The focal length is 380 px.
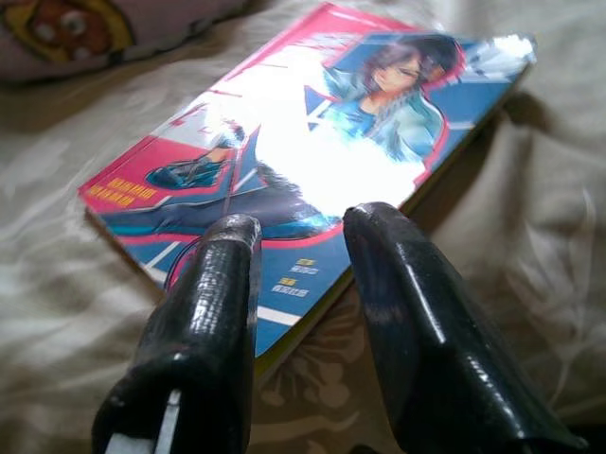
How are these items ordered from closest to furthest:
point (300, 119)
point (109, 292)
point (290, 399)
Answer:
point (290, 399) < point (109, 292) < point (300, 119)

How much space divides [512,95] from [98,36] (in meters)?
0.272

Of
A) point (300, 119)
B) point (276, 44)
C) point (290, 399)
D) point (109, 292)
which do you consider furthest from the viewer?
point (276, 44)

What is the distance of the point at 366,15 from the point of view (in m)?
0.255

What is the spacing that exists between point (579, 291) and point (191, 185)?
0.182 m

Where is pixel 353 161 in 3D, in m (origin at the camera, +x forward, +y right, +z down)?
(0.185, 0.026, -0.031)

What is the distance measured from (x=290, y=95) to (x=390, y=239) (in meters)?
0.168

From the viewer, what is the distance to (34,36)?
0.844 ft

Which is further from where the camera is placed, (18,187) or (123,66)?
(123,66)

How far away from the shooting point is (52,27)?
0.842 ft

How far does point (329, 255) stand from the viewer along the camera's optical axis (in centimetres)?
15.9

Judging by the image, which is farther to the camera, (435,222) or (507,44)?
(507,44)

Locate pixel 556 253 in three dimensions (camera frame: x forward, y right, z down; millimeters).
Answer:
(154, 106, 12)

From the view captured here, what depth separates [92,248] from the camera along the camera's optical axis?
0.194m

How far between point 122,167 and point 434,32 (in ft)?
0.662

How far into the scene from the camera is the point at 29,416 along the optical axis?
0.165m

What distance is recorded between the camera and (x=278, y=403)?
0.496ft

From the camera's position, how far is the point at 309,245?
0.538 ft

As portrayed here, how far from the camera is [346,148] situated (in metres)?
0.190

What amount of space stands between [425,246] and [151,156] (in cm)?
18.3

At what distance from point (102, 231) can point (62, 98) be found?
0.424ft

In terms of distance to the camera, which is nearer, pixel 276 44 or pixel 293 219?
pixel 293 219

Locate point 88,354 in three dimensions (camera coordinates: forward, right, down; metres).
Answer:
(0.168, -0.094, 0.058)
